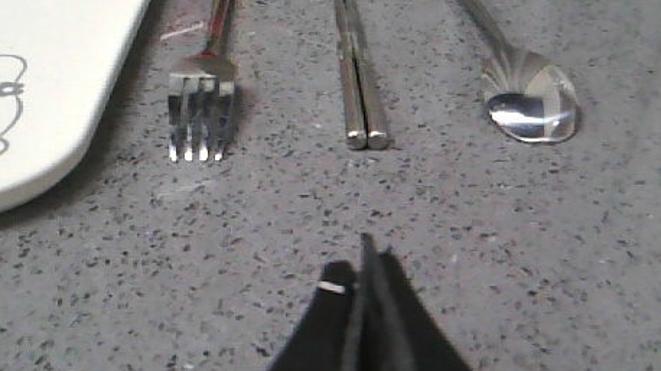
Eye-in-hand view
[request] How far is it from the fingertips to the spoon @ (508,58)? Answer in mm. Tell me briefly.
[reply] Straight-line range from the fingertips to the spoon @ (508,58): 194 mm.
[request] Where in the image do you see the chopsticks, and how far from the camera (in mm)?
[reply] (357,58), 296 mm
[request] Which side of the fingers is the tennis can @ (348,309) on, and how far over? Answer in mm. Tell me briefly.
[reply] No tennis can in view, so I can't say.
